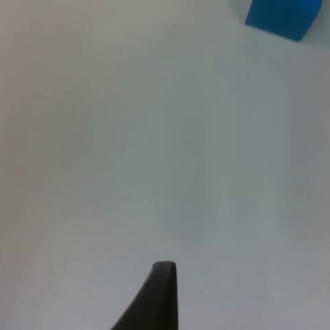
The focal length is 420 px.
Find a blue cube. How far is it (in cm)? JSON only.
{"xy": [283, 18], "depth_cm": 33.3}
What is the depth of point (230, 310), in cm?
31.6
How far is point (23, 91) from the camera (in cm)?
34.5
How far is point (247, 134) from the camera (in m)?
0.34
